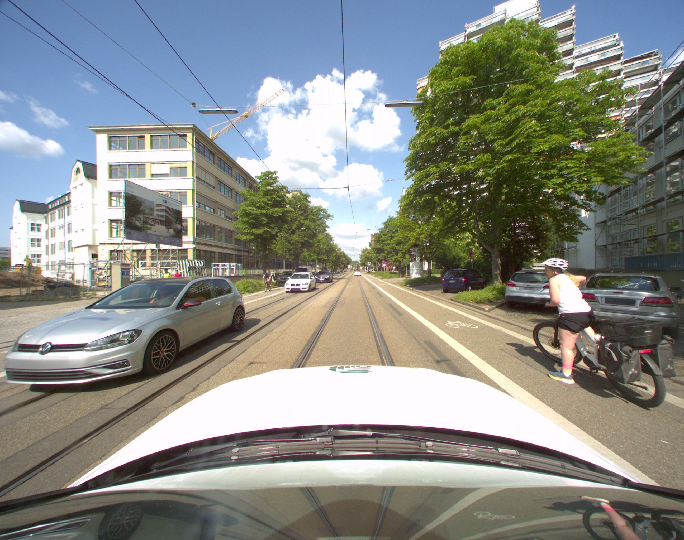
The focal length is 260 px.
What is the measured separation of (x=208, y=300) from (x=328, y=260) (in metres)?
75.1

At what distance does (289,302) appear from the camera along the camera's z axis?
485 inches

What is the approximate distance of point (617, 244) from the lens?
22.0 meters

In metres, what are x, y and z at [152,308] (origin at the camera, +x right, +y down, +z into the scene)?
(-3.22, 0.66, 4.24)

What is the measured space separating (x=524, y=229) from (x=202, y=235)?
45.4 m

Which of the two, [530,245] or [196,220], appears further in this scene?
[196,220]

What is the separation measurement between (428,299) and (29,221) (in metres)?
101

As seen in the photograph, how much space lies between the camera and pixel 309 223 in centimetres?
3505

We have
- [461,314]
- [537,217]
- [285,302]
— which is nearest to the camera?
[461,314]

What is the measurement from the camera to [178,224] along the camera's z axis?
1956cm

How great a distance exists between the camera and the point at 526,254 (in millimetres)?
18453

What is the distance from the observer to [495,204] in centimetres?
1321

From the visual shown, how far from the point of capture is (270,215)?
81.4ft

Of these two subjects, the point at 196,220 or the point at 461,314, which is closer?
the point at 461,314

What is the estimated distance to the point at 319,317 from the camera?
8281 mm

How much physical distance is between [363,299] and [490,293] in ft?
19.7

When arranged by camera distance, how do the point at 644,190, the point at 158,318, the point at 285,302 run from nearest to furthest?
the point at 158,318
the point at 285,302
the point at 644,190

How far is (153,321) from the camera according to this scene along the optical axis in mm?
3966

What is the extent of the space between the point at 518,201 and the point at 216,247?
40060 millimetres

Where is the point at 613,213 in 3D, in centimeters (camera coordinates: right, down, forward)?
(2279, -463, 2187)

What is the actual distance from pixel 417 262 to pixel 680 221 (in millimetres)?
18672

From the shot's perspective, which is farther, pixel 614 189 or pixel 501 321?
pixel 614 189

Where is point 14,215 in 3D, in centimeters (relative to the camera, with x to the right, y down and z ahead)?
(-8922, -1395, 6866)
